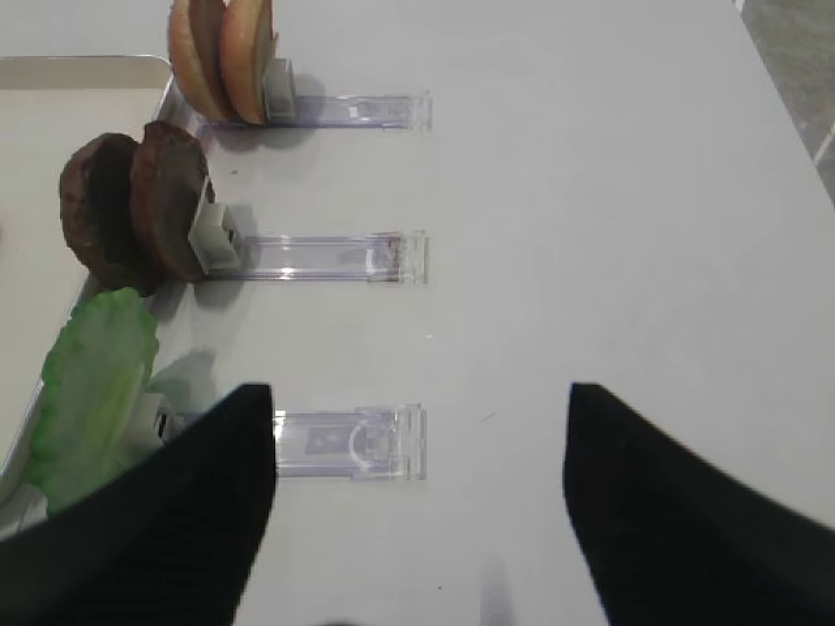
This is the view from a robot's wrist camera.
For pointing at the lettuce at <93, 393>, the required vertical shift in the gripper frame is down.
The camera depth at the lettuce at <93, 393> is 26.4 cm.
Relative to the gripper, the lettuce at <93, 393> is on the left.
